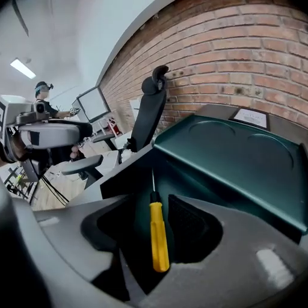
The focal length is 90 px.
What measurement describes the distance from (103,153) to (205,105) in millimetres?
907

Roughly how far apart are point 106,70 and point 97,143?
2000 millimetres

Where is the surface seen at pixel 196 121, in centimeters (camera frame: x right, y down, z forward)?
(9.3, -7.1, 18.3)

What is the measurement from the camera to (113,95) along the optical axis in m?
1.409

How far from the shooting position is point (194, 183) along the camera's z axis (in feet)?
0.483

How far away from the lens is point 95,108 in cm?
111.1

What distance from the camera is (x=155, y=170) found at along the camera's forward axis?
188 millimetres

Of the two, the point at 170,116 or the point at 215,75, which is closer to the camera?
the point at 215,75

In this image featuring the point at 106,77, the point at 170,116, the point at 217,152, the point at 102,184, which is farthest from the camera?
the point at 106,77

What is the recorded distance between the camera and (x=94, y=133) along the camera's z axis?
9.040 ft

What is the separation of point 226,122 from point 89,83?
290.5 centimetres

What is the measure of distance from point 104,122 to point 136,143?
292.2 centimetres

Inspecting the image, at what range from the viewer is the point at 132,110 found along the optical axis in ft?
3.757

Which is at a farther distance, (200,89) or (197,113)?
(200,89)

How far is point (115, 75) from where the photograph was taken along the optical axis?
951mm

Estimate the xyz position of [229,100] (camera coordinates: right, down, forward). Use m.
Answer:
(0.401, -0.279, 0.361)

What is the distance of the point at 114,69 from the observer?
2.857 feet
